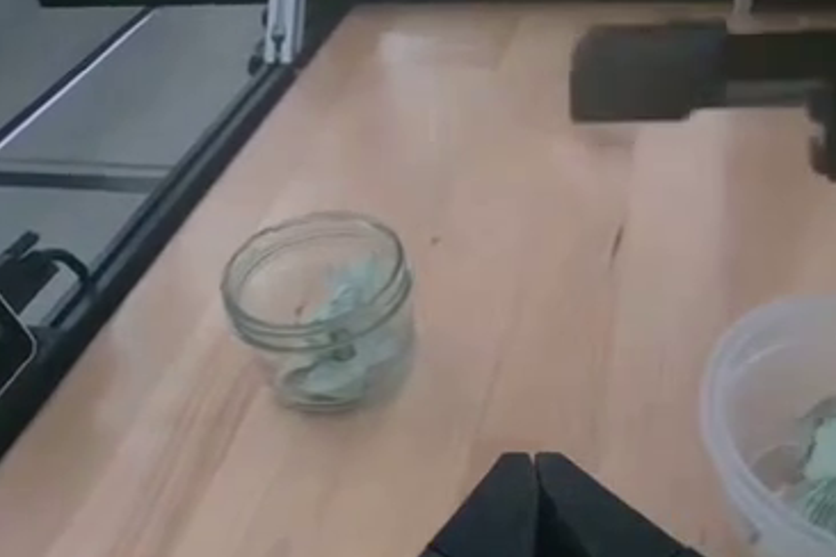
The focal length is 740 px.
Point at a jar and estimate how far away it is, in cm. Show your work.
Pixel: (316, 279)
Edge pixels: (293, 220), (360, 403)
Size in pixels = sqrt((360 - 293)^2 + (403 - 220)^2) = 195 px
Real size: about 8.0 cm
Distance from the camera = focal length * real size / size in pixels = 740 * 8.0 / 195 = 30.4 cm
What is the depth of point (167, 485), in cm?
27.6
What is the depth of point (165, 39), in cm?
253.7
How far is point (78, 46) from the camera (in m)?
2.567
